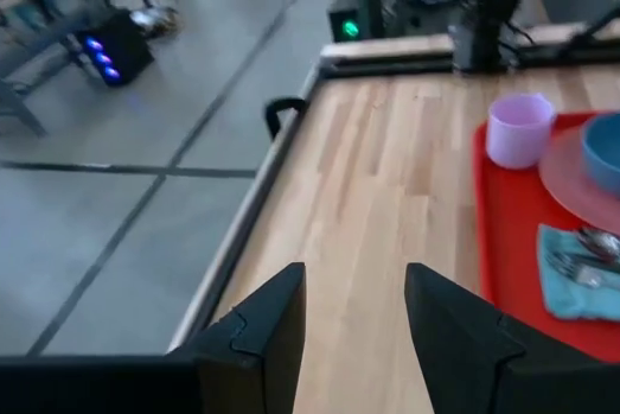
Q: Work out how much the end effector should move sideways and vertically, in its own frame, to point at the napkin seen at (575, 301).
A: The gripper should go 278 mm right and 188 mm down.
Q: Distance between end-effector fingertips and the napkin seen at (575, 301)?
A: Estimated at 440 mm.
